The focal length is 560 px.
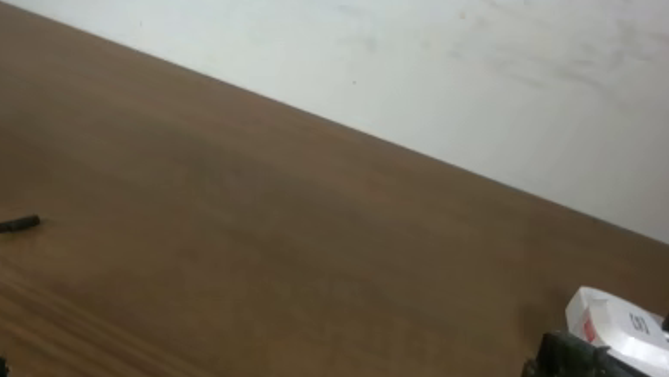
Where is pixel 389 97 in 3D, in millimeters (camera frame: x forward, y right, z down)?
(627, 59, -101)

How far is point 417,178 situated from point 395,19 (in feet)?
0.551

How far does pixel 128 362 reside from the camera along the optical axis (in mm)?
294

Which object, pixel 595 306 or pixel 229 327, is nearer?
pixel 229 327

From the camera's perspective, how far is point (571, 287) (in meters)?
0.501

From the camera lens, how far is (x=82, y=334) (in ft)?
0.980

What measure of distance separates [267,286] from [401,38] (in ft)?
1.092

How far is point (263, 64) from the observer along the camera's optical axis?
63.9 centimetres

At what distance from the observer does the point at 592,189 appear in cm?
63.0

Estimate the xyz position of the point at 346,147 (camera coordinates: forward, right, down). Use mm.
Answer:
(602, 11, -44)

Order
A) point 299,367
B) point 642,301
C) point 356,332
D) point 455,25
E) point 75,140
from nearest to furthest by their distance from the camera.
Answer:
point 299,367 < point 356,332 < point 75,140 < point 642,301 < point 455,25

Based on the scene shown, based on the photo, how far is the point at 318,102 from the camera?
64.6cm

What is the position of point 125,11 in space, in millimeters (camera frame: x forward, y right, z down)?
(641, -253, -214)

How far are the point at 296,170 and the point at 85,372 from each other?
287 millimetres

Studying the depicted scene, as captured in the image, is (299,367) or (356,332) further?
(356,332)

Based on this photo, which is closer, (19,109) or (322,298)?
(322,298)

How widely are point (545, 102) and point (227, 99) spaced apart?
336 mm

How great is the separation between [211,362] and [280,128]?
0.321 m

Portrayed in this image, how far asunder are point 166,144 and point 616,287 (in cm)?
41.6

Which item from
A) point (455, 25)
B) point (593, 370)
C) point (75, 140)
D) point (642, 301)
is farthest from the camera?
point (455, 25)

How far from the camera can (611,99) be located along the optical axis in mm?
586

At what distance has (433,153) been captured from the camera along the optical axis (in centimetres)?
64.6

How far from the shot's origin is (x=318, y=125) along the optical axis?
24.77 inches
